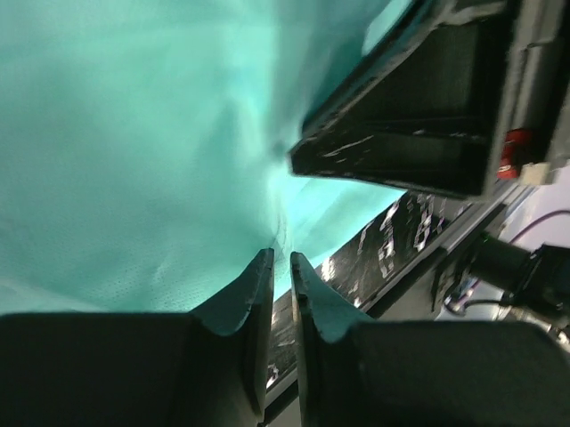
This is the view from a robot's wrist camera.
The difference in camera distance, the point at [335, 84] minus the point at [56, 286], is 4.7 cm.
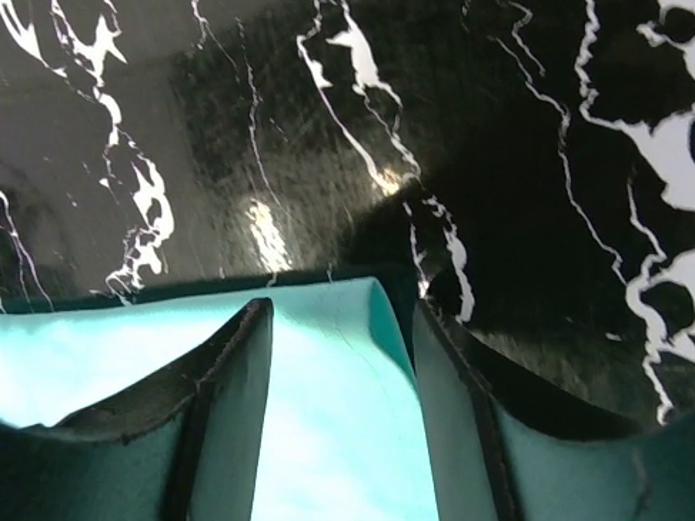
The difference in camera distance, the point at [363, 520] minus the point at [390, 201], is 5.5 cm.
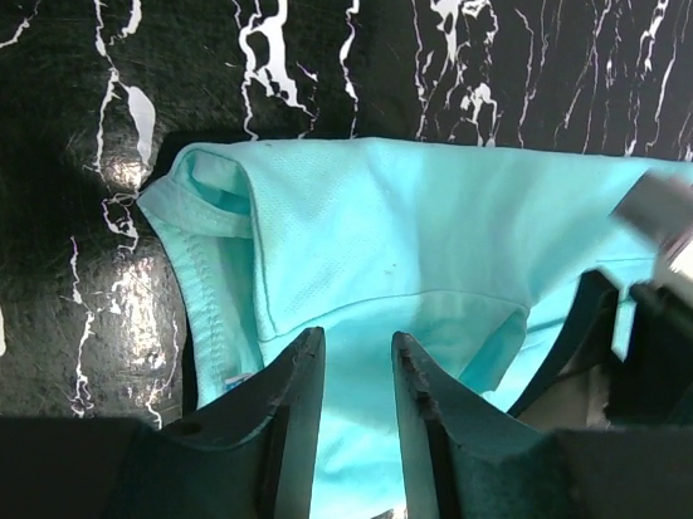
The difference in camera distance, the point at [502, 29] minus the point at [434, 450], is 20.9 cm.
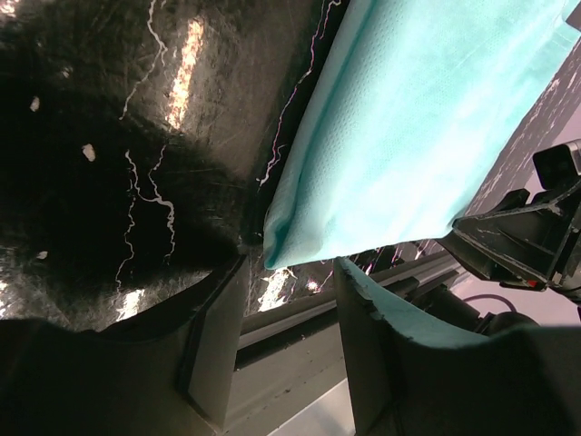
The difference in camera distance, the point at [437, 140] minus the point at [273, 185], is 4.5 cm.
